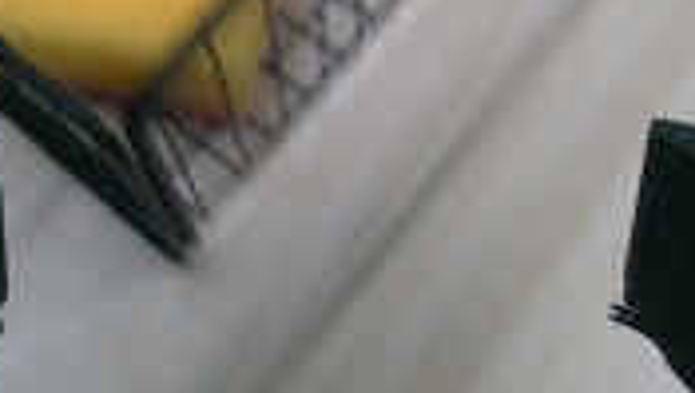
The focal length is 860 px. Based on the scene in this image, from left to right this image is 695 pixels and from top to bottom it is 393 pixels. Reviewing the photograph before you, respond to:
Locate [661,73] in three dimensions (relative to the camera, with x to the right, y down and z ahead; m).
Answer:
(0.072, -0.029, 0.207)

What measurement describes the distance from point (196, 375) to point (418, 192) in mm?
64

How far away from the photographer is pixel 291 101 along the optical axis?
20.4 centimetres

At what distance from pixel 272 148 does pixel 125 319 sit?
0.05 m

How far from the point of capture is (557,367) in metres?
0.19

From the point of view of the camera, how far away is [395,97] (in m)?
0.20

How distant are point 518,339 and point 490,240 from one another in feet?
0.07

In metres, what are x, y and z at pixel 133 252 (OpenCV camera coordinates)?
(-0.049, 0.013, 0.195)

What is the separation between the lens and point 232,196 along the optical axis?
198mm

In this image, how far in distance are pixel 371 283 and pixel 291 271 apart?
18 mm

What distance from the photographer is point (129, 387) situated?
187 millimetres

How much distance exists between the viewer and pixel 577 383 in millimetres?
189

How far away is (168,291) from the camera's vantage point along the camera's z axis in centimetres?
19.2

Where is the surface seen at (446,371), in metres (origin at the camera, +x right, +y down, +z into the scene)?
(0.020, 0.036, 0.189)

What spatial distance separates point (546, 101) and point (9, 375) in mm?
136

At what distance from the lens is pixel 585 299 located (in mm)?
193

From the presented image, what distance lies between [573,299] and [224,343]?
0.07 metres

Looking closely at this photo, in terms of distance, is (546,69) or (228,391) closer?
(228,391)

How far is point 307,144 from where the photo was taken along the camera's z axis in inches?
7.95
